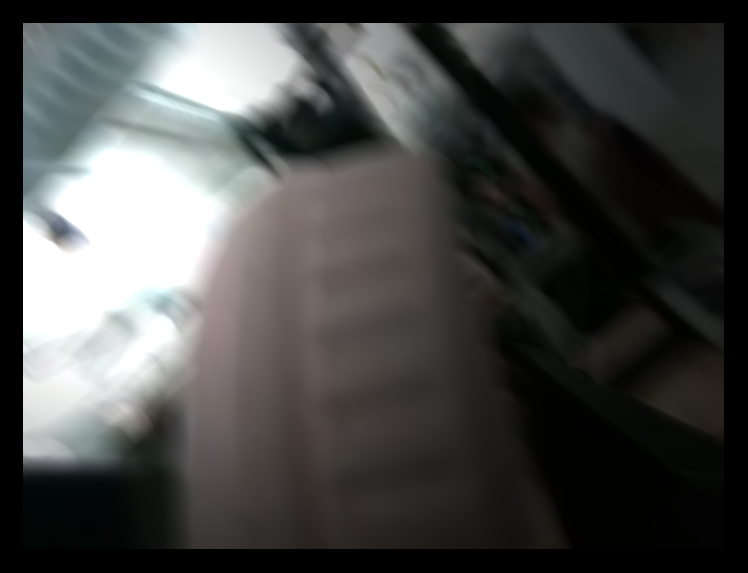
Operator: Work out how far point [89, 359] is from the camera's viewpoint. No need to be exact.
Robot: 4.7 m
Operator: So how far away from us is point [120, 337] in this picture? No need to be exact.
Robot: 4.9 m
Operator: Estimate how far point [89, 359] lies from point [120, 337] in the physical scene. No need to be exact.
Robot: 0.3 m
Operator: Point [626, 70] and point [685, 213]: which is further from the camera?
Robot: point [626, 70]
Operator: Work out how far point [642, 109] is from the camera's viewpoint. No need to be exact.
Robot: 5.0 m
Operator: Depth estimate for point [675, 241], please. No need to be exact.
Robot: 1.8 m
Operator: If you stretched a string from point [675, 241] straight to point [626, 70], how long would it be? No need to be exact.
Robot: 4.2 m
